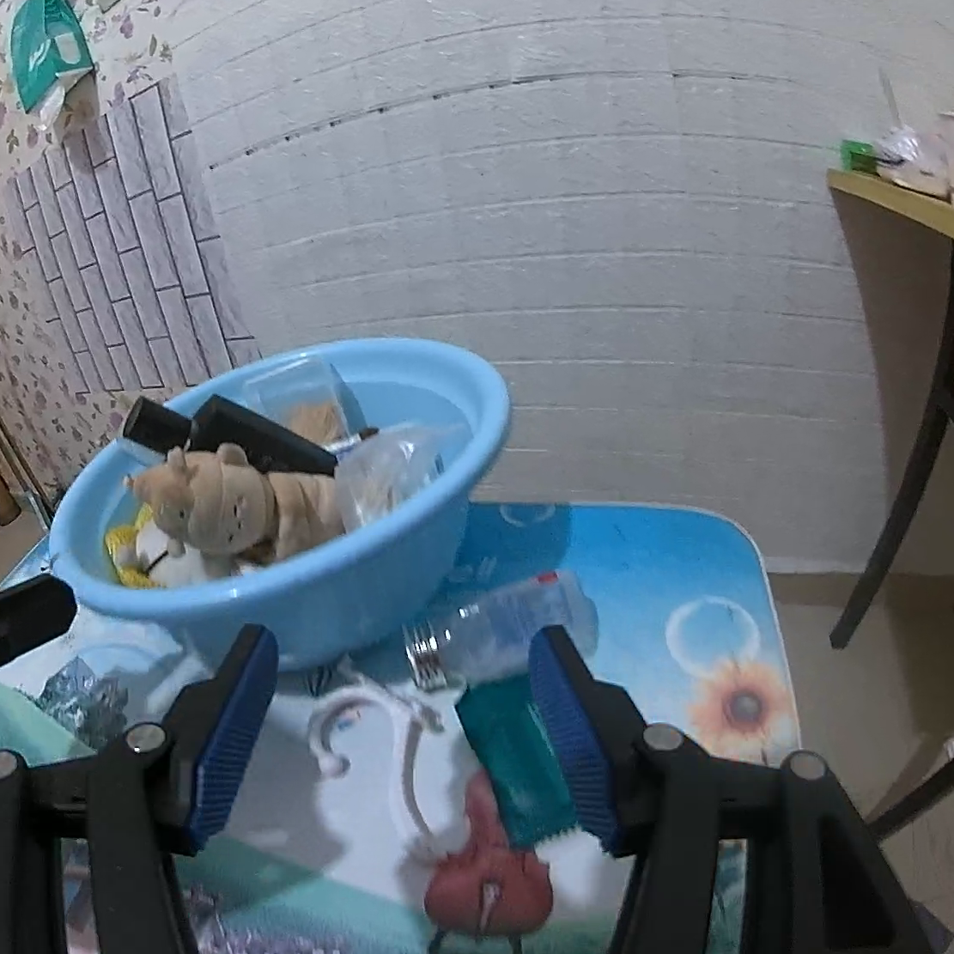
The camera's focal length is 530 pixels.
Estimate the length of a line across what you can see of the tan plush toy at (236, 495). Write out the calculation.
Real span ≈ 4.5 cm
Edges: (217, 553), (248, 463)
Apparent span = √((248 - 217)² + (553 - 463)²) = 95 px
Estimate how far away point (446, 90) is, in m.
0.51
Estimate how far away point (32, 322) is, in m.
1.05
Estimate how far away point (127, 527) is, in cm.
27.3
